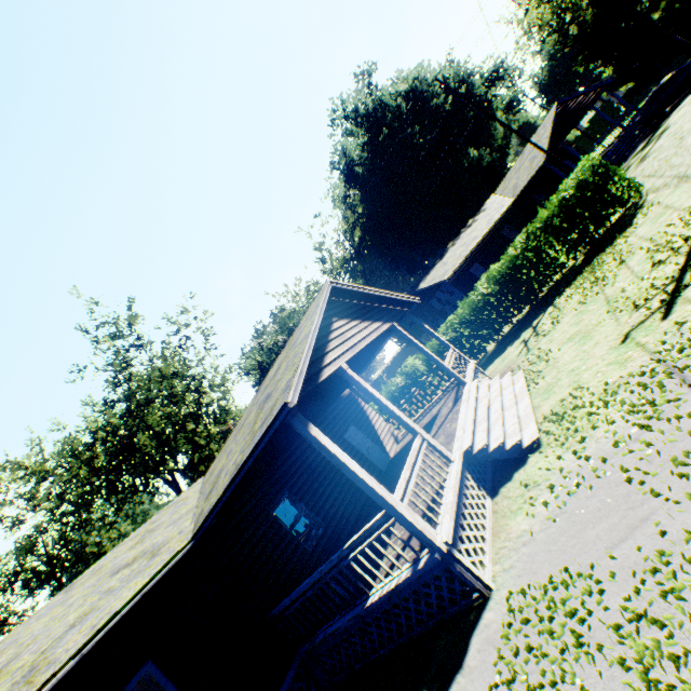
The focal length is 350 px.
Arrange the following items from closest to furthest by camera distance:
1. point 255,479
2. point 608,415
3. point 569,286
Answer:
point 608,415
point 255,479
point 569,286

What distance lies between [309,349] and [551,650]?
561 cm

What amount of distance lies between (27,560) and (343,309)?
189ft

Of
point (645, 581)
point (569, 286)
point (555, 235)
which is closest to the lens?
point (645, 581)

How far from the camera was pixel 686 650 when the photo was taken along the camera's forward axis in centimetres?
303

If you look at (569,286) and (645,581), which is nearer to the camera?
(645,581)

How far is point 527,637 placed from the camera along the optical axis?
4477 millimetres

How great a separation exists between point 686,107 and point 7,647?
35977 millimetres

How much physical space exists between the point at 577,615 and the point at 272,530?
7.58 metres

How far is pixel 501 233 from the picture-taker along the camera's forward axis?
30234 mm

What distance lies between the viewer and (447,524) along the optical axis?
6023 millimetres

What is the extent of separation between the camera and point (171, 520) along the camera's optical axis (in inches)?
402

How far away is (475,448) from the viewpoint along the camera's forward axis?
8.22 metres

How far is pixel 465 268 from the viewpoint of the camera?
95.6 ft

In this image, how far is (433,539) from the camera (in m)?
5.71

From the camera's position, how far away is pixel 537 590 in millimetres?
4875

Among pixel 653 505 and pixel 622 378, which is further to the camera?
pixel 622 378

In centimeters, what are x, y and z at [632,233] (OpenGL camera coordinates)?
(1011, 394, -1219)

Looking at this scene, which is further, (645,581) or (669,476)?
(669,476)

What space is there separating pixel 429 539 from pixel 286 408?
10.5ft

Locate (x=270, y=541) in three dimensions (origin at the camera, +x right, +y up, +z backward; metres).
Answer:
(-2.04, -5.33, -9.40)

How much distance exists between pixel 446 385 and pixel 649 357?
30.1 ft

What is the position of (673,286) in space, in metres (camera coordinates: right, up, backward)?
(7.07, 1.27, -7.45)
